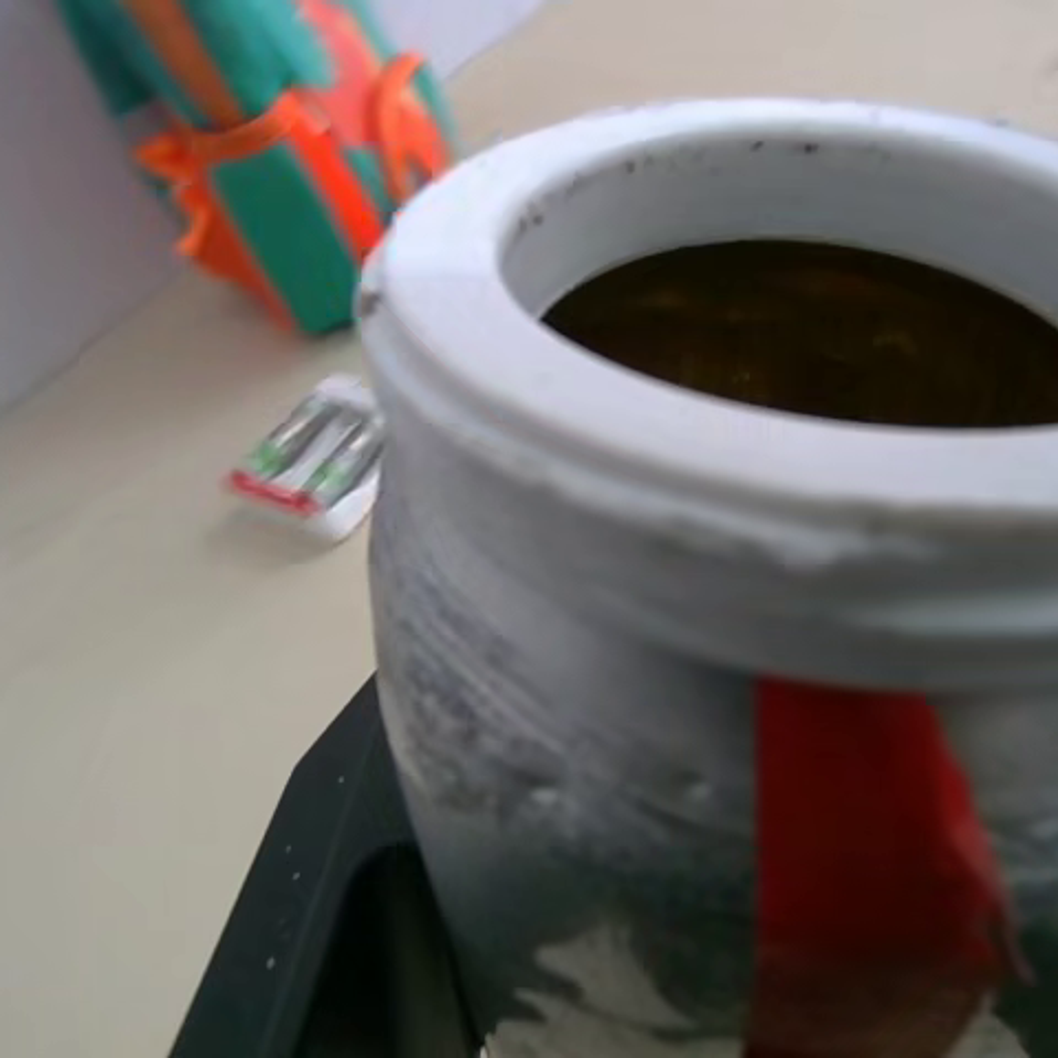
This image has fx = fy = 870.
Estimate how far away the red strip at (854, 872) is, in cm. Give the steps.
Real size ≈ 1.6 cm
Opposite edges: (758, 869), (996, 878)
Size in pixels = √((996 − 758)² + (878 − 869)²) = 238 px
Distance = focal length × real size / size in pixels = 870 × 1.6 / 238 = 5.8 cm
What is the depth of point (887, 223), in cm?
6.6
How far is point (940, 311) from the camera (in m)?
0.069
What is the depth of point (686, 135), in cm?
6.4
